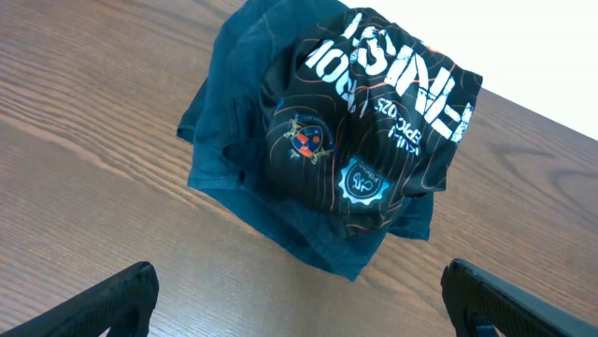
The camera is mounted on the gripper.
Given the point at (451, 141) and the point at (508, 315), return the one farther from the camera. -> point at (451, 141)
Report the depth value at the point at (423, 24). (in millimetres) -> 423
If I'm looking through this camera, how far away is the point at (393, 13) in millimetres? -> 426
Let me know the depth of the point at (62, 300). (in millimetres) -> 293
